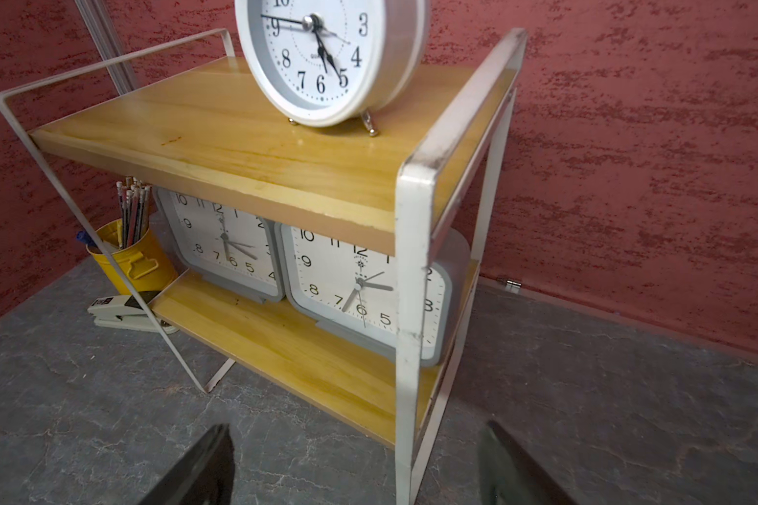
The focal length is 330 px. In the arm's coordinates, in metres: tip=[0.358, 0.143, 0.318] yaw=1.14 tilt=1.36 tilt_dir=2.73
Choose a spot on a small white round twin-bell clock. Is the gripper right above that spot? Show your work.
Small white round twin-bell clock: at (332, 26)
Where the gripper would land: below the picture
Error right in the picture ≈ -0.004 m
Error up in the picture ≈ 0.136 m
Picture right, in the arm's axes = (cos(yaw), sin(yaw)) = (cos(1.14), sin(1.14)) = (0.418, 0.909)
Picture up, in the arm's axes = (-sin(yaw), cos(yaw)) = (-0.909, 0.418)
Move = error right · picture right + error up · picture up = -0.004 · (0.418, 0.909) + 0.136 · (-0.909, 0.418) = (-0.125, 0.053) m
Target = tip + move = (0.358, 0.143) + (-0.125, 0.053) = (0.233, 0.196) m
Length of the move = √((-0.125)² + 0.053²) = 0.136 m
Lined up (within 0.02 m)? 0.136 ≥ 0.02, so no
